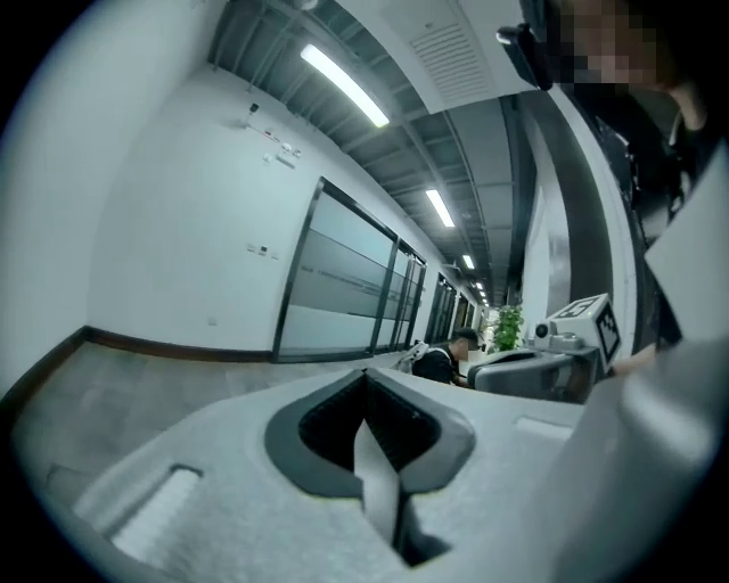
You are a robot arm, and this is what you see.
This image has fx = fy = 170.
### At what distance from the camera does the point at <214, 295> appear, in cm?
Approx. 143.2 cm

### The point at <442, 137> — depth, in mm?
Approx. 1713 mm

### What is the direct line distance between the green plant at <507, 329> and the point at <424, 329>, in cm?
Approx. 270.0 cm

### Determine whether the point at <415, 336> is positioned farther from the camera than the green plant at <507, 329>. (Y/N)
Y

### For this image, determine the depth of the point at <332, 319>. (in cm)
Approx. 260.3 cm

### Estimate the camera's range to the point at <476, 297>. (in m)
Approx. 4.560 m

